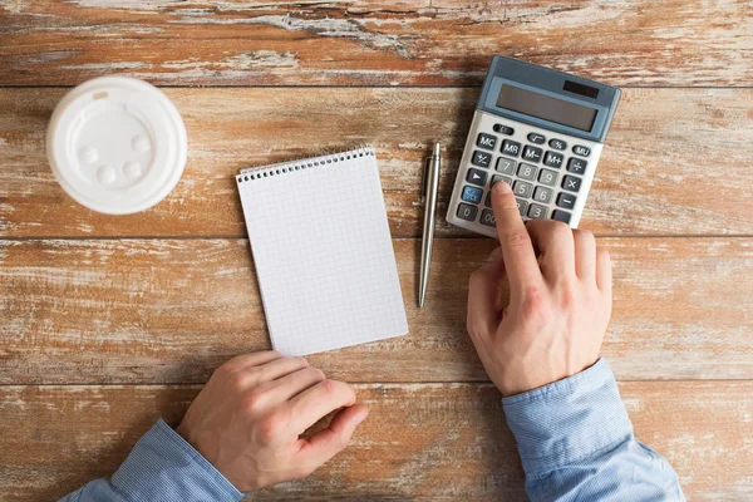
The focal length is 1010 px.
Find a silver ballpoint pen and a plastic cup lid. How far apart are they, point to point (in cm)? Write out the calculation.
Silver ballpoint pen: at (428, 221), depth: about 76.0 cm
Plastic cup lid: at (117, 144), depth: about 70.3 cm
Difference in the image plane: about 22.5 cm
Depth difference = 76.0 - 70.3 = 5.7 cm
Straight-line distance = sqrt(difference in the image plane^2 + depth difference^2) = sqrt(22.5^2 + 5.7^2) = 23.2 cm
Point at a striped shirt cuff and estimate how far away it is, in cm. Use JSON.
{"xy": [567, 419], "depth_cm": 73.0}
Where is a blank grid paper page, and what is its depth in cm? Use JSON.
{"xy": [324, 254], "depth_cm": 76.9}
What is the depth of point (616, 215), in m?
0.775
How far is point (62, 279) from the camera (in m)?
0.770
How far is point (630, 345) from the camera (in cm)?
78.1
